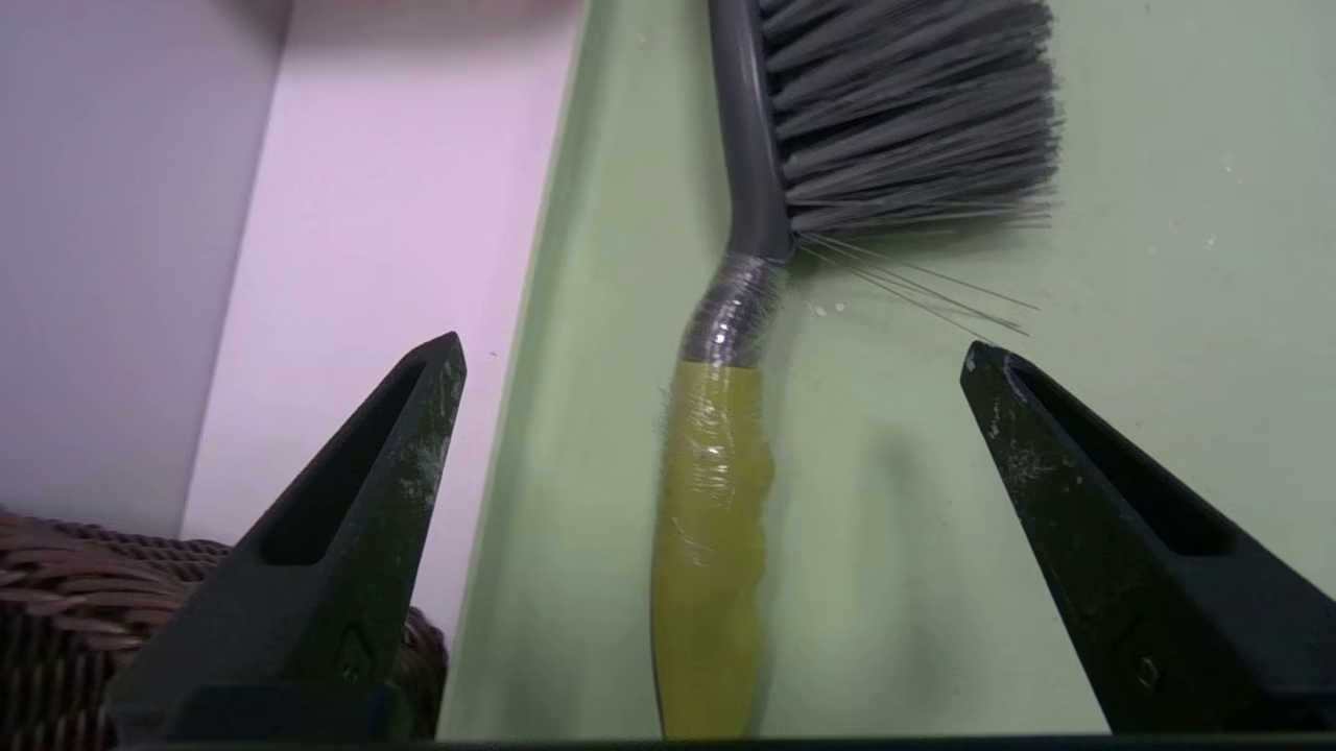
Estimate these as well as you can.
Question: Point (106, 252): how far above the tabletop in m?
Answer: Relative to the tabletop, the height of point (106, 252) is 0.052 metres.

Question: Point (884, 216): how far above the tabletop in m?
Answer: Point (884, 216) is 0.025 metres above the tabletop.

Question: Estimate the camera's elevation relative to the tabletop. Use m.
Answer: The lens's height over the tabletop is 0.184 metres.

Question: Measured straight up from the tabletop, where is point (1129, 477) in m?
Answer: Point (1129, 477) is 0.078 metres above the tabletop.

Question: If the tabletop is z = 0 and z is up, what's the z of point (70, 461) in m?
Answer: Relative to the tabletop, the height of point (70, 461) is 0.048 metres.

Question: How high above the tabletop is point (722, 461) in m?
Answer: Relative to the tabletop, the height of point (722, 461) is 0.028 metres.

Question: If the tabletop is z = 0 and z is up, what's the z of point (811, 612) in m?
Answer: Point (811, 612) is 0.000 metres above the tabletop.

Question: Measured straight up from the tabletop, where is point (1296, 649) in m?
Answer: Relative to the tabletop, the height of point (1296, 649) is 0.098 metres.

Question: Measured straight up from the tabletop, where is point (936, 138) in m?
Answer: Point (936, 138) is 0.033 metres above the tabletop.

